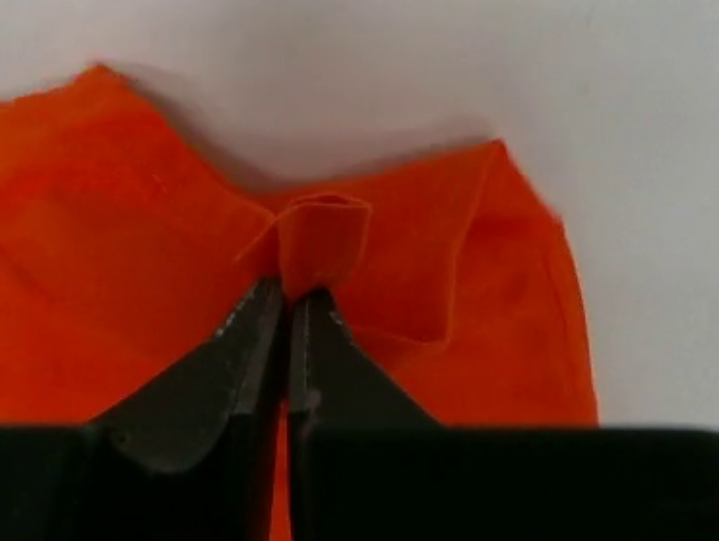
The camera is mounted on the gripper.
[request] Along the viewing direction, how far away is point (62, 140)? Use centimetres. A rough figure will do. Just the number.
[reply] 21
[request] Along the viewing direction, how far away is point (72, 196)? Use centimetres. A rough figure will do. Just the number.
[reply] 21
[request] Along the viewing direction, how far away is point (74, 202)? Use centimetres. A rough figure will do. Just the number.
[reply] 21
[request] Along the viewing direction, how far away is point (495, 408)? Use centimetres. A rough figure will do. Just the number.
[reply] 25
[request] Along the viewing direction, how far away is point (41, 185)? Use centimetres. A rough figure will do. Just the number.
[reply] 21
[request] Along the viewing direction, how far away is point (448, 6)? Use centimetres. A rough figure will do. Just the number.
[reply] 21
